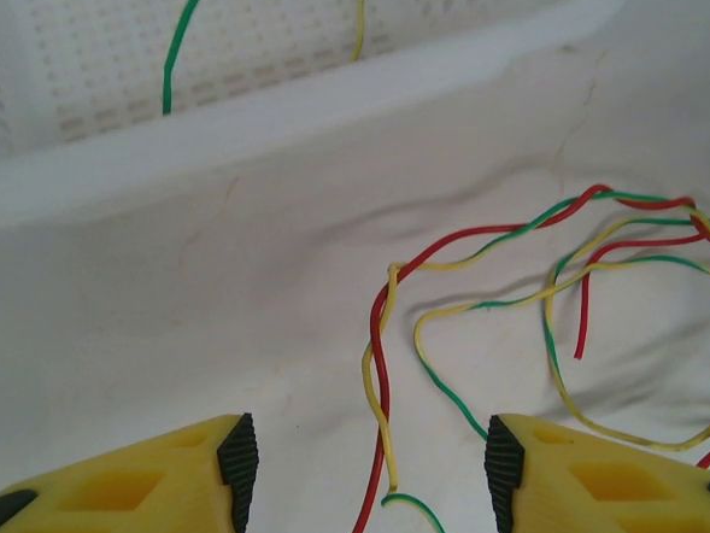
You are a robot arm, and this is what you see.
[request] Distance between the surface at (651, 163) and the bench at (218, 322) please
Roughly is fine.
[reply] approx. 9 in
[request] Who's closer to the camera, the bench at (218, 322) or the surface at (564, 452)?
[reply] the surface at (564, 452)
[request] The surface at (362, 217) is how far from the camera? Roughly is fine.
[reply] approx. 9 in
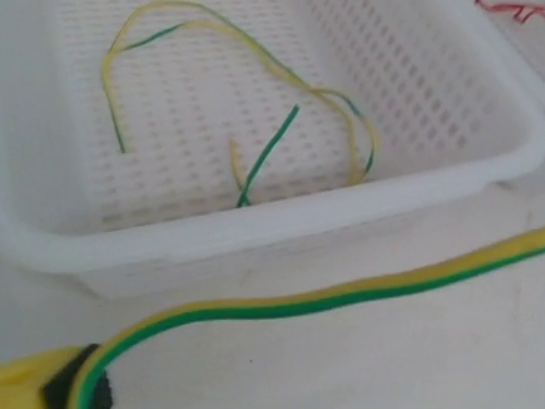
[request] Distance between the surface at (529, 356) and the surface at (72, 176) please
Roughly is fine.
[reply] approx. 11 in
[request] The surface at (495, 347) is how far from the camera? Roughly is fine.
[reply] approx. 13 in
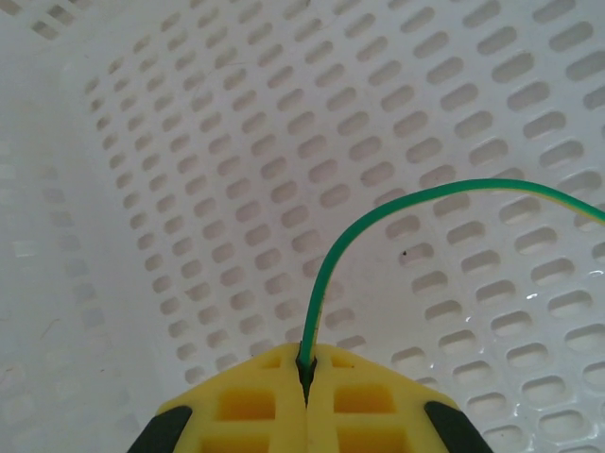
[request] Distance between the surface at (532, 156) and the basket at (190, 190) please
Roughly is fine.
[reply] approx. 4 in
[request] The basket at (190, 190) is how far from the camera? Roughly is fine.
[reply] approx. 6 in
